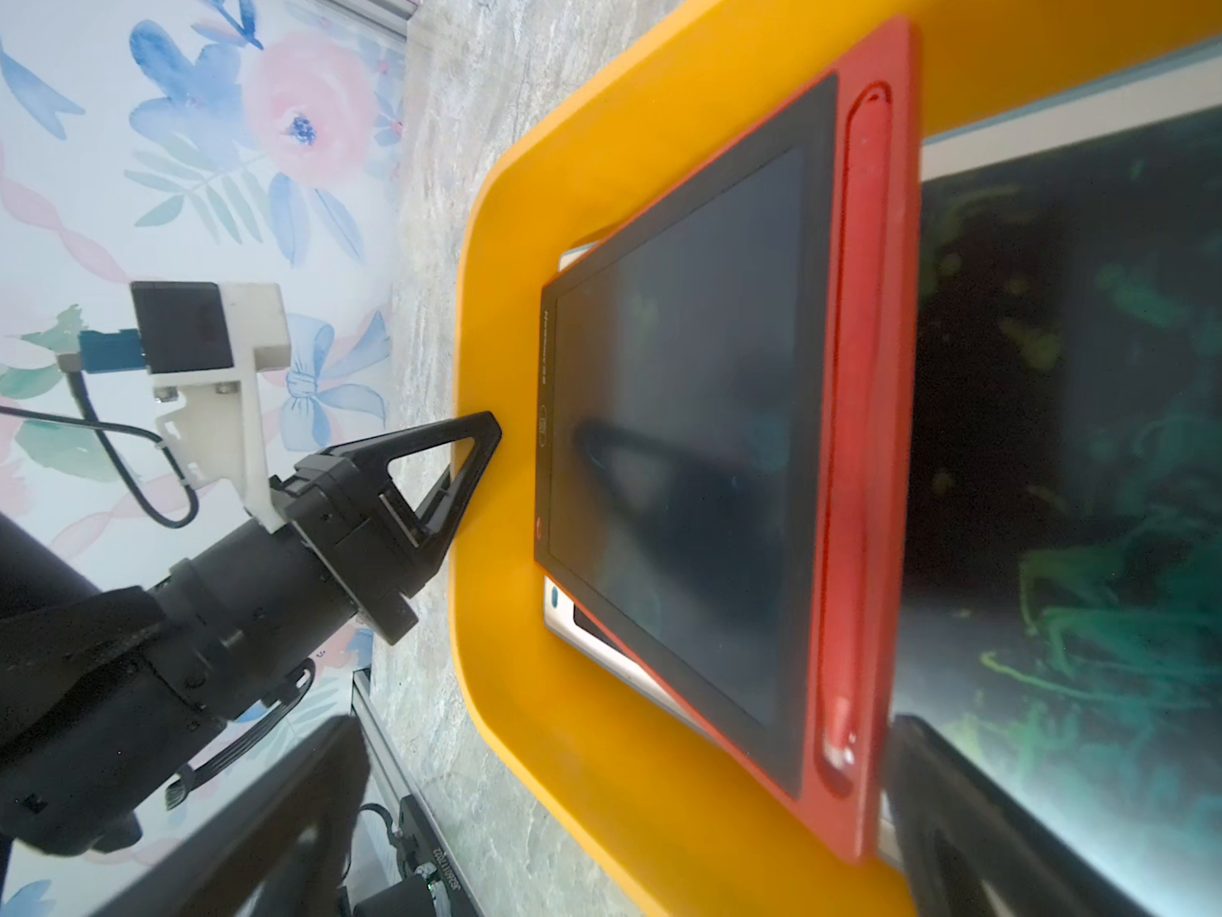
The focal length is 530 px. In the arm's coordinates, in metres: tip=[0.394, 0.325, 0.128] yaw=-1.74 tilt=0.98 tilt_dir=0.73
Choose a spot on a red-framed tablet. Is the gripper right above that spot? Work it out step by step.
Red-framed tablet: at (728, 331)
Where the gripper would land: (792, 683)
Gap right in the picture ≈ -0.024 m
Gap up in the picture ≈ 0.086 m
Picture right, in the arm's axes = (cos(yaw), sin(yaw)) = (cos(-1.74), sin(-1.74)) = (-0.168, -0.986)
Picture up, in the arm's axes = (-sin(yaw), cos(yaw)) = (0.986, -0.168)
Move = gap right * picture right + gap up * picture up = -0.024 * (-0.168, -0.986) + 0.086 * (0.986, -0.168) = (0.089, 0.009) m
Target = tip + move = (0.394, 0.325) + (0.089, 0.009) = (0.483, 0.334) m
Length of the move = sqrt(0.089^2 + 0.009^2) = 0.089 m
Lined up (within 0.02 m)? 0.089 >= 0.02, so no
